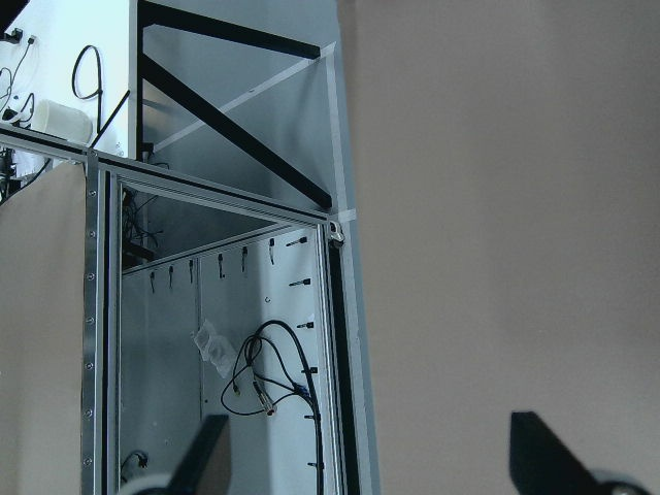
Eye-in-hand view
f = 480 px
<question>How far is the surface at (512,45) from where the picture was taken? Measure in millimeters. No need to be exact. Just the number.</question>
<answer>441</answer>
<question>how much behind the surface at (469,294) is the surface at (202,374)
Measure in millimeters. No need to be exact. Just the number.</question>
<answer>1163</answer>
<question>From the camera, how far is the surface at (630,121)? Measure in millimeters. No need to be exact. Just the number.</question>
<answer>378</answer>
<question>Does the surface at (193,279) lie farther from the camera than the surface at (86,307)? True or false?</question>
<answer>True</answer>
<question>Looking at this photo, what's the depth of the surface at (251,419)? Measure in millimeters. No need to be exact. Just the number.</question>
<answer>1452</answer>
<question>What is the distance between the surface at (202,374) and the surface at (469,294), measured point to point? Measure in millimeters. No need to be exact. Just the number.</question>
<answer>1342</answer>
